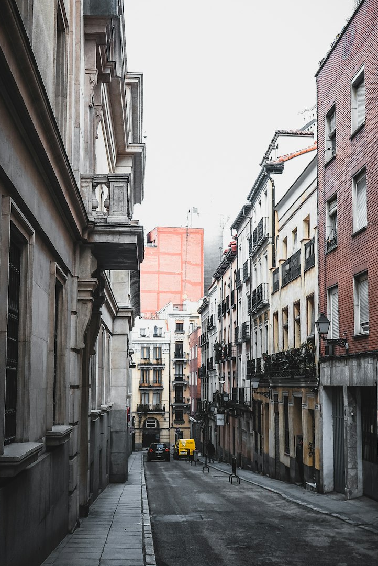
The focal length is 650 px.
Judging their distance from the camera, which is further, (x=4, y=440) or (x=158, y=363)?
(x=158, y=363)

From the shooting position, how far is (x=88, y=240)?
13.7 metres

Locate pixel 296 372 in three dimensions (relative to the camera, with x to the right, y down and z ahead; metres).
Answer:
(4.34, 3.63, 26.26)

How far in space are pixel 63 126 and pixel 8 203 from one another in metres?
5.12

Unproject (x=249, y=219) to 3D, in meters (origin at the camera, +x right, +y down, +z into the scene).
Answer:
(3.86, -4.02, 41.77)

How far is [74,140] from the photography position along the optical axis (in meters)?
12.7

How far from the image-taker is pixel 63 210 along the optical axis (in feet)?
36.4

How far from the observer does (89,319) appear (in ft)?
46.4

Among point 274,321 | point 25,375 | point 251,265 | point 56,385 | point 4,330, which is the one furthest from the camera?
point 251,265

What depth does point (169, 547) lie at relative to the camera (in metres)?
12.2

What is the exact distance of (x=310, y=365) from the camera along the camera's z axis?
24.3 m

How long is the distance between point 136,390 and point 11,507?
71129 millimetres

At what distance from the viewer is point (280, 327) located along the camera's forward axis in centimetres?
3112

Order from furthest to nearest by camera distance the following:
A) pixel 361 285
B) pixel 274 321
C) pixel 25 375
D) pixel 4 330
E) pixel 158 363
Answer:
pixel 158 363, pixel 274 321, pixel 361 285, pixel 25 375, pixel 4 330

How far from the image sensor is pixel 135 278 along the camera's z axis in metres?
37.2

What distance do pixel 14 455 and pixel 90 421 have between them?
1067 centimetres

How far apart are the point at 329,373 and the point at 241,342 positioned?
21.4m

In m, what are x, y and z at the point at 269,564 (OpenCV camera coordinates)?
(1.35, 4.71, 10.77)

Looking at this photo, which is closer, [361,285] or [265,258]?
[361,285]

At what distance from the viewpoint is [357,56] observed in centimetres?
2108

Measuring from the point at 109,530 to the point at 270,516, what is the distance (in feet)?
17.0

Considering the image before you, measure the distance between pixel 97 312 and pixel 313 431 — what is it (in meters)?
12.0

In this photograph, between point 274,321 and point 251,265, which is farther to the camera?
point 251,265
